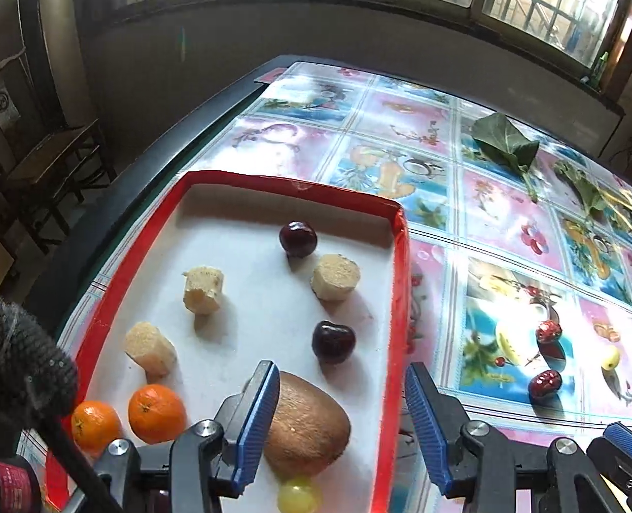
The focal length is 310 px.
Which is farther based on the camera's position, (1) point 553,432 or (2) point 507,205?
(2) point 507,205

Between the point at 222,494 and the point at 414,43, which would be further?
the point at 414,43

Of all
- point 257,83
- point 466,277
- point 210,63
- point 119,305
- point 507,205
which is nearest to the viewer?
point 119,305

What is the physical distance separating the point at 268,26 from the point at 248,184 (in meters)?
1.197

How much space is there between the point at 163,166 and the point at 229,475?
13.20 inches

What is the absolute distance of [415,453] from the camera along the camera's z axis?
0.522 ft

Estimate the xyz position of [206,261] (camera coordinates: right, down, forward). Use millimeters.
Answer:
(-88, 3, 241)

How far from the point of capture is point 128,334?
0.556 ft

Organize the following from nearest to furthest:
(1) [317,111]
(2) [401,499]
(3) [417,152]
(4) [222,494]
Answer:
(4) [222,494] → (2) [401,499] → (3) [417,152] → (1) [317,111]

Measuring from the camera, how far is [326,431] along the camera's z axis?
133 mm

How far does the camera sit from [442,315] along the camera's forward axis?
0.733ft

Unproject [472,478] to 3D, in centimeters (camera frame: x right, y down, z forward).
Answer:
(3.7, 5.3, 5.3)

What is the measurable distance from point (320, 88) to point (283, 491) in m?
0.513

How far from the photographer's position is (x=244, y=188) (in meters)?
0.274

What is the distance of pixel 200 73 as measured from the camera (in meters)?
1.233

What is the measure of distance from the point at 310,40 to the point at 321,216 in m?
1.159

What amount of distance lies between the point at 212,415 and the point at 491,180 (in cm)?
38.9

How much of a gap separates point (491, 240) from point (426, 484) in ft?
0.763

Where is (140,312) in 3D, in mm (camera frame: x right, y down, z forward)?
(-133, 39, 207)

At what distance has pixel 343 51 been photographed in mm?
1060

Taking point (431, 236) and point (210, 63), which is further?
point (210, 63)

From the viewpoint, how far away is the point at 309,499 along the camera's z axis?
0.409 ft

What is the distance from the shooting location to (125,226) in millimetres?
267
